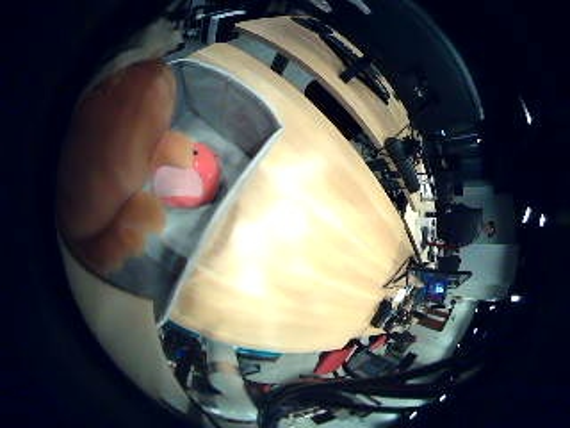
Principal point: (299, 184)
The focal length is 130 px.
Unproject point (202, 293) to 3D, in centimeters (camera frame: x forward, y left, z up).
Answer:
(21.3, 21.9, -22.4)

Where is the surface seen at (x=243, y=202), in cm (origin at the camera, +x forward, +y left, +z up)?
(27.7, 11.9, -1.6)

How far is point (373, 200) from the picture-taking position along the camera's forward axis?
0.480 m

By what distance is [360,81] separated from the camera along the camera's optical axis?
1.422 feet

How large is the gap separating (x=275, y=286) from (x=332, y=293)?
0.210m

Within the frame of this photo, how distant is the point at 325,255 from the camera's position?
364 millimetres

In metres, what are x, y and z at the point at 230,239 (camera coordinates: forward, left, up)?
(0.258, 0.144, -0.096)

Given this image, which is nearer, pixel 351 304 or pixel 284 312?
pixel 284 312

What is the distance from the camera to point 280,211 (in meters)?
0.314

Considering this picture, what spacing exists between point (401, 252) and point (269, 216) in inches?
35.43

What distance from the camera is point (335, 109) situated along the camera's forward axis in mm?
744

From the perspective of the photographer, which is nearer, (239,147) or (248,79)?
(239,147)

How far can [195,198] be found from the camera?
17.5 cm

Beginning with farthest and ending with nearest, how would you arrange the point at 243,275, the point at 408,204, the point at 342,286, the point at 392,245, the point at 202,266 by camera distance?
the point at 408,204
the point at 392,245
the point at 342,286
the point at 243,275
the point at 202,266

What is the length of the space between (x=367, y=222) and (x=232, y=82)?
1.771ft

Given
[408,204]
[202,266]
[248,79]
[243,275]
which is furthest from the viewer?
[408,204]

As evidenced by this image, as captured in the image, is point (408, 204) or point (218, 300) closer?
point (218, 300)

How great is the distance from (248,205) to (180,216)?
140mm

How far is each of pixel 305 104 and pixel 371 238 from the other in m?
0.533

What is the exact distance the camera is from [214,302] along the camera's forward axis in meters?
0.222

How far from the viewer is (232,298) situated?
243 millimetres

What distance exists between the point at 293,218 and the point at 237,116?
0.249 m

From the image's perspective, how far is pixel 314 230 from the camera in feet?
1.159
